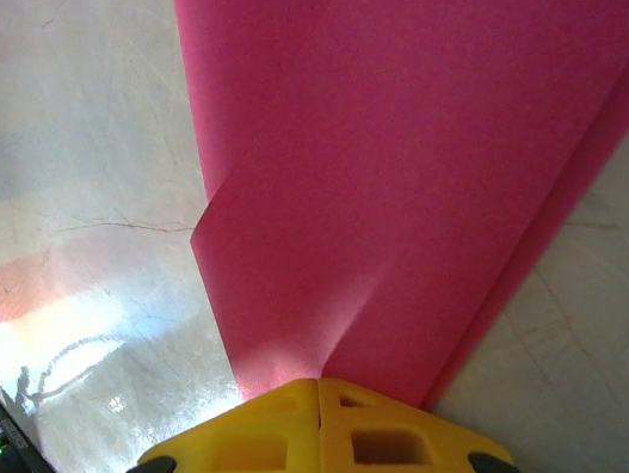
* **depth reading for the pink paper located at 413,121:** 0.059 m
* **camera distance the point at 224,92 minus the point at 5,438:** -0.322 m
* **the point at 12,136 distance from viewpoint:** 0.160 m
